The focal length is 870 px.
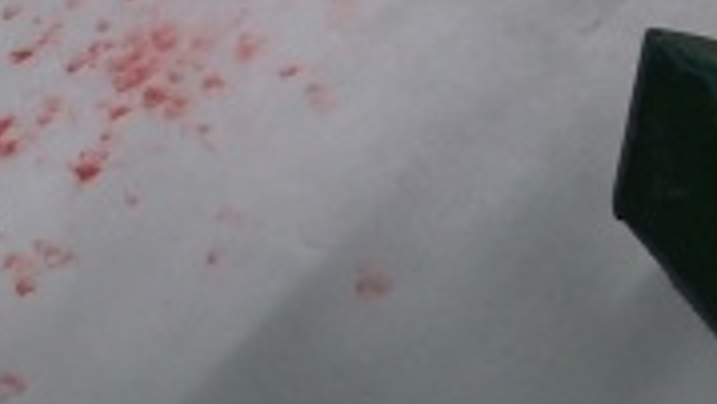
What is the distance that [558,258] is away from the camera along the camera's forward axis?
11.8cm

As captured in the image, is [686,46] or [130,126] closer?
[686,46]

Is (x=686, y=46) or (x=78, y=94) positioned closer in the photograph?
(x=686, y=46)

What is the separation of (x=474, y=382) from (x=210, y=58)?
68mm

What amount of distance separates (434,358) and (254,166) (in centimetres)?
4.0

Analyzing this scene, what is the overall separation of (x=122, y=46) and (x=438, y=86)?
57 mm

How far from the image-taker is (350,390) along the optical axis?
11.8cm

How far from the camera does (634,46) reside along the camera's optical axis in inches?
5.01

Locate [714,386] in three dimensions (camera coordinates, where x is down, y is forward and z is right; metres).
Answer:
(0.021, 0.109, 0.041)

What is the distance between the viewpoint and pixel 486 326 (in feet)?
0.384

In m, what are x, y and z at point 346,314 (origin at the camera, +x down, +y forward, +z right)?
(0.015, 0.122, -0.002)

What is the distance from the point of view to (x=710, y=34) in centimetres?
12.5

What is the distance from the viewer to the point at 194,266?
0.130m

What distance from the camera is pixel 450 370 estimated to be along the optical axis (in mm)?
116

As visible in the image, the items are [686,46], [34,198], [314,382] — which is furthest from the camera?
[34,198]

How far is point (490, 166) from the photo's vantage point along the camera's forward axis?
0.125 meters

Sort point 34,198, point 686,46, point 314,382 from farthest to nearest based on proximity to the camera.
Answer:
1. point 34,198
2. point 314,382
3. point 686,46

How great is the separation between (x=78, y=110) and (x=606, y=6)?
87 mm

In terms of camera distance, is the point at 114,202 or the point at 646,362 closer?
the point at 646,362

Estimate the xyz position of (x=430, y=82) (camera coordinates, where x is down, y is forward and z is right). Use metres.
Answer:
(-0.018, 0.133, 0.011)

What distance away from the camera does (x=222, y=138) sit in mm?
137

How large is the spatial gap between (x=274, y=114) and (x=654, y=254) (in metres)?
0.059
